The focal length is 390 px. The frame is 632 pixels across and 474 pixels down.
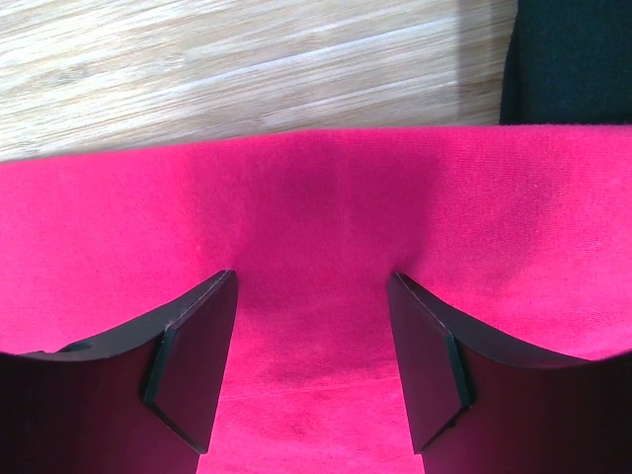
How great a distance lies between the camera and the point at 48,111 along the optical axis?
0.496 ft

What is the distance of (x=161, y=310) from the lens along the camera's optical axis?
0.10 m

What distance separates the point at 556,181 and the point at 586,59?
0.03 m

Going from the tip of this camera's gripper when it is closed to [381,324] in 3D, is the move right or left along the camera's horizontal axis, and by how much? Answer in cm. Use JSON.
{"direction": "right", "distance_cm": 2.8}

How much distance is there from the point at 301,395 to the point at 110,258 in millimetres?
99

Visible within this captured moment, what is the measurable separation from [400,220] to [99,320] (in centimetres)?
13.4

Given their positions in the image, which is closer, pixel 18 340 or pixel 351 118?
pixel 351 118

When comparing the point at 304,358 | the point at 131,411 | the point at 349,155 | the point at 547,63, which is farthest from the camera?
the point at 304,358

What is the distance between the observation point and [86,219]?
157 millimetres

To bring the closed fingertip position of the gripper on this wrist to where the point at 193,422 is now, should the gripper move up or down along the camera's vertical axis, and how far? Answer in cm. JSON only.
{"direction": "down", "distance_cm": 3.1}

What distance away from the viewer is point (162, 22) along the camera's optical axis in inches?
5.52

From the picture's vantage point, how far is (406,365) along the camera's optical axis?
4.83 inches

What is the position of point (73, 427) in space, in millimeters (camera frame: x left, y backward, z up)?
(36, -57, -28)

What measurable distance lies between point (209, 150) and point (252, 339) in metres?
0.08

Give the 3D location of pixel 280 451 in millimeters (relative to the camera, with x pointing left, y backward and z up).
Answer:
(16, -172, -96)

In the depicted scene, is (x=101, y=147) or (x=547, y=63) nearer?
(x=547, y=63)

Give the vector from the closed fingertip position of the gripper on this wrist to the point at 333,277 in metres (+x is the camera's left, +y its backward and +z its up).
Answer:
(-0.009, -0.001, 0.002)

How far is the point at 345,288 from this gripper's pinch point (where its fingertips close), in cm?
1.4

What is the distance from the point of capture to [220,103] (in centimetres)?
14.5

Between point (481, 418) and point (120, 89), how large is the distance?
0.16 m

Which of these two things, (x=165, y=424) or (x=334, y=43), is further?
(x=334, y=43)

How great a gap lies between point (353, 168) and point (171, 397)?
3.51 inches

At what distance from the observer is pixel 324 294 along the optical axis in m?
0.15

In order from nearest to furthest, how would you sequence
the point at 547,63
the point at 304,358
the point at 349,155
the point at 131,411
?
1. the point at 131,411
2. the point at 547,63
3. the point at 349,155
4. the point at 304,358

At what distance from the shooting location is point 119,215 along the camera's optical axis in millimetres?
156

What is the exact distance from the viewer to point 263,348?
16.1 cm

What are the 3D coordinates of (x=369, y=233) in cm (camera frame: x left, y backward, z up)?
(-1.9, -14.3, 0.1)
